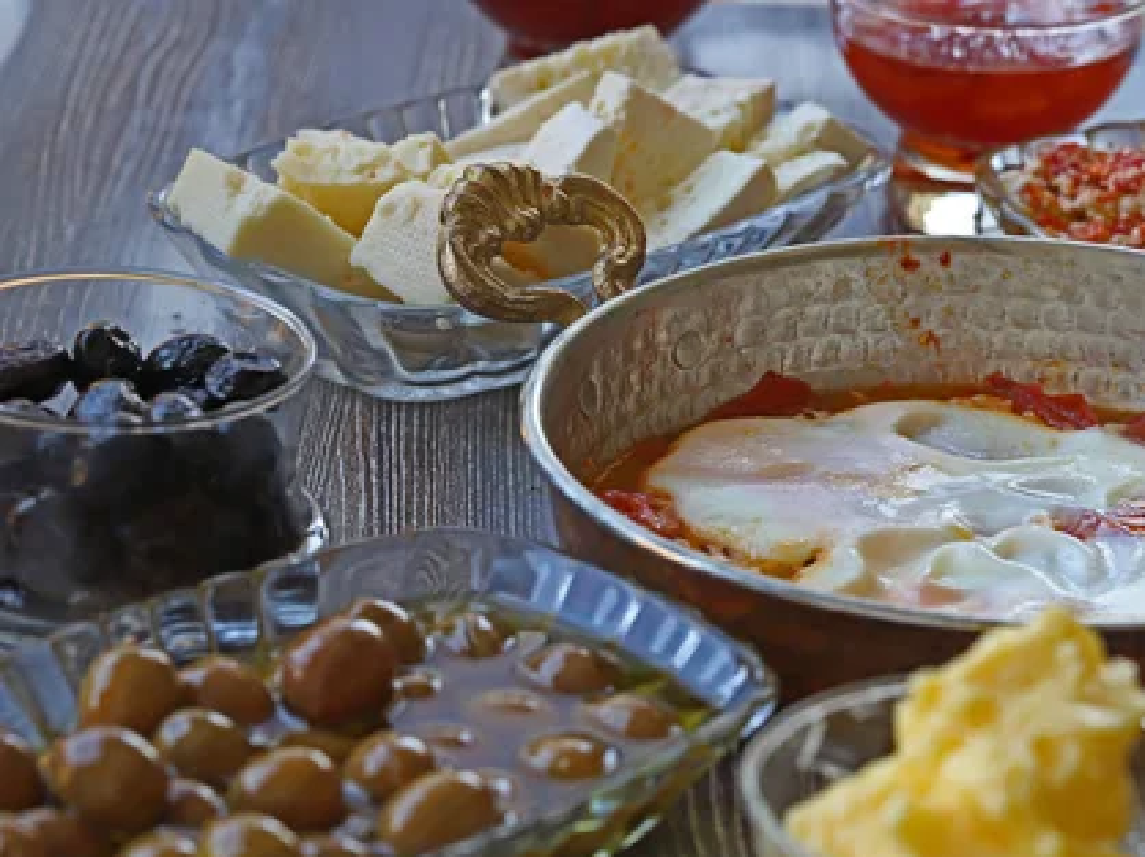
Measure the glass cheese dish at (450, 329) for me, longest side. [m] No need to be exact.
around 0.16 m
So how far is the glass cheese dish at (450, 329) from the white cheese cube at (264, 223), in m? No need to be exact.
Approximately 0.05 m.
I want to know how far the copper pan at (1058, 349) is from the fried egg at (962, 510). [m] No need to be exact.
Roughly 0.08 m.
